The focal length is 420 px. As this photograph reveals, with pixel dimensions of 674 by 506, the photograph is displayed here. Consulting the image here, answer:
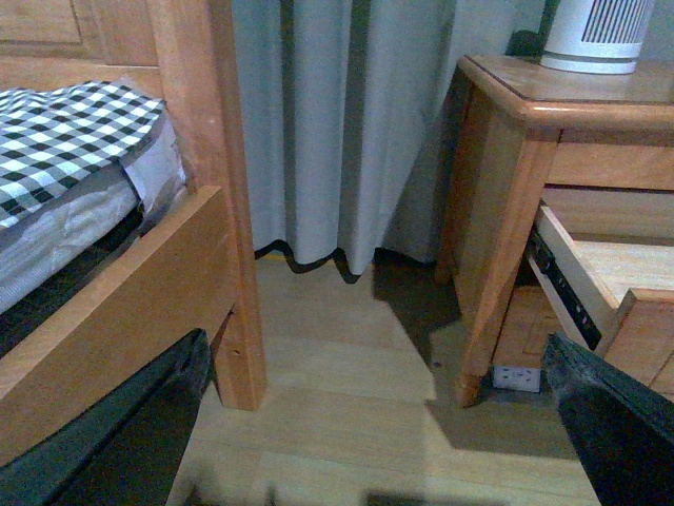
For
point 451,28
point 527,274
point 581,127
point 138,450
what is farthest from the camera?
point 451,28

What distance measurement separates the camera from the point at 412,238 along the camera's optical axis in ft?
3.277

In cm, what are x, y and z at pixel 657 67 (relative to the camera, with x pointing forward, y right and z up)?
(65.6, 50.5, 30.0)

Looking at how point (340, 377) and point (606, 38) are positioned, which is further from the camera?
point (340, 377)

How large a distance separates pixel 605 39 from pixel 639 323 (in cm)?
46.3

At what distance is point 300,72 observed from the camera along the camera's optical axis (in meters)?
0.766

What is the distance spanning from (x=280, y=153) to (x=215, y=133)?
476mm

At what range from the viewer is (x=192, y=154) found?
17.69 inches

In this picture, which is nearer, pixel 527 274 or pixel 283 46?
pixel 527 274

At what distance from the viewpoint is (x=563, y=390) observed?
0.094m

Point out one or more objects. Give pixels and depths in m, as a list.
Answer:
- wooden bed frame post [210,158]: 0.451 m

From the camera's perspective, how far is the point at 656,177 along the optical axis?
1.543ft

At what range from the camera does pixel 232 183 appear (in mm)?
479

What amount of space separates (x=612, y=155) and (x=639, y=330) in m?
0.237

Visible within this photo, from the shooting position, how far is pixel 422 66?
0.785m

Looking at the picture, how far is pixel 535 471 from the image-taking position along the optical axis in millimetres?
603

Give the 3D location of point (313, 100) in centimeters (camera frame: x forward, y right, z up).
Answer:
(79.0, -4.4, 29.8)

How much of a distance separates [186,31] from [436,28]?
1.711 ft
